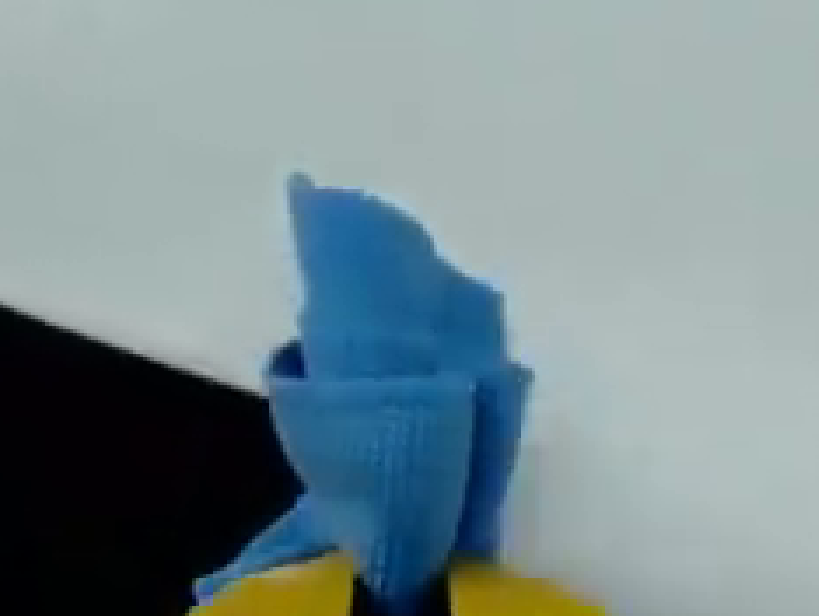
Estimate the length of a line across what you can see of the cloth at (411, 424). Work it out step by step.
Physical size ≈ 3.7 cm
Endpoints: (270, 392), (516, 449)
Size in pixels = √((516 - 270)² + (449 - 392)²) = 253 px
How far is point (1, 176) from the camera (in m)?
0.248
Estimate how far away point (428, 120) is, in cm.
20.9
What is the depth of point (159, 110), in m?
0.237
